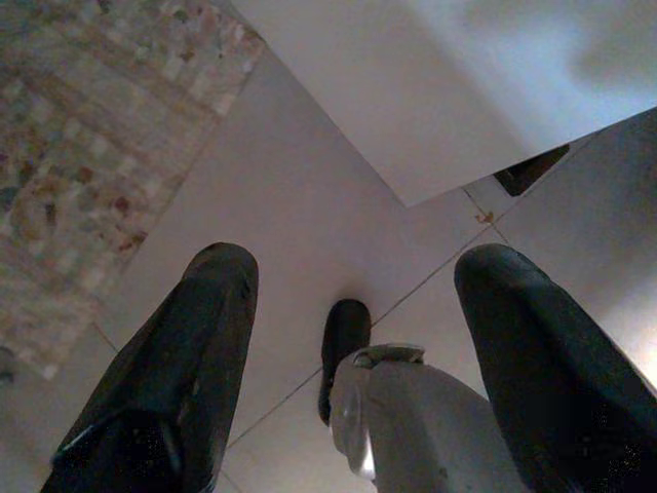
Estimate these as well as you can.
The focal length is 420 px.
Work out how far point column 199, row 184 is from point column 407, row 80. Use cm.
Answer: 41.8 centimetres
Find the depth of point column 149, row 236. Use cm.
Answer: 63.7 centimetres
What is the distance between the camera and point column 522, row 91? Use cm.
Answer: 21.1 centimetres
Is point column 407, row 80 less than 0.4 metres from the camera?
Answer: yep
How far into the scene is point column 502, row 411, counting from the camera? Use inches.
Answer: 3.2 inches
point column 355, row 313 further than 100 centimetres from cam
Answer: nope
